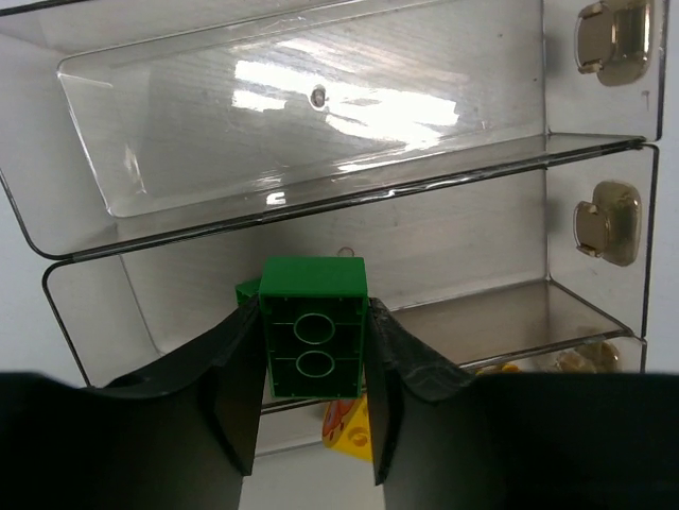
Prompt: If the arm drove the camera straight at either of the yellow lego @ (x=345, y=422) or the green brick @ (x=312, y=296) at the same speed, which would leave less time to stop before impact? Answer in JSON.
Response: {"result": "the green brick"}

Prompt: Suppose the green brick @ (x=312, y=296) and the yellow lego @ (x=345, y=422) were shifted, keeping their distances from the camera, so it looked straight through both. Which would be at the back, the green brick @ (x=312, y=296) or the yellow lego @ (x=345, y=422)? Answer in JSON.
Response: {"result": "the yellow lego"}

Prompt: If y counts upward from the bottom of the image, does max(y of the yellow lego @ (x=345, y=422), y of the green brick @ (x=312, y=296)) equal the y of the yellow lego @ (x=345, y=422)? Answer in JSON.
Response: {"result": "no"}

